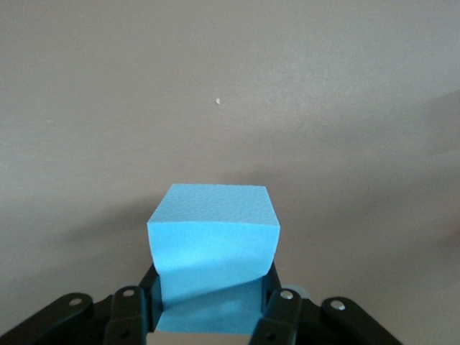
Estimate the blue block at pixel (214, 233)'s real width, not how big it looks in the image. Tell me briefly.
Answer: About 0.055 meters.
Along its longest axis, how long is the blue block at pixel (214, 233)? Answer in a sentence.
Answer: My estimate is 0.078 meters.
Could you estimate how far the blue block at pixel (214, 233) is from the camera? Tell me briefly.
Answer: Roughly 0.124 meters.
